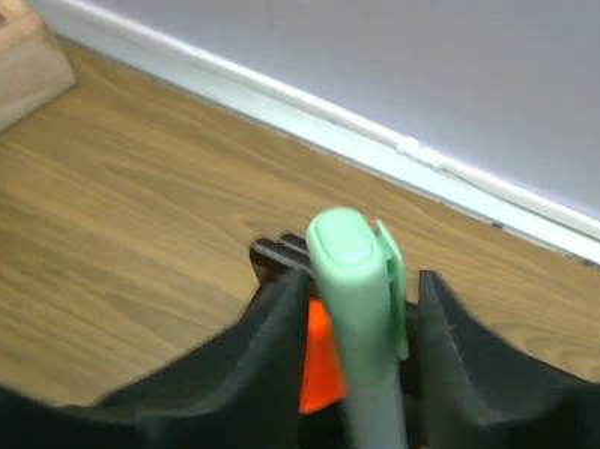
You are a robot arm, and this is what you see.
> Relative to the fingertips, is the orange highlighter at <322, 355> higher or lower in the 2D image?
The orange highlighter at <322, 355> is lower in the 2D image.
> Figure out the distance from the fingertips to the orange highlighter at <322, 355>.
Something like 20 mm.
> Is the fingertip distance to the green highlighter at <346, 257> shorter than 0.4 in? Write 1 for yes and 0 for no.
0
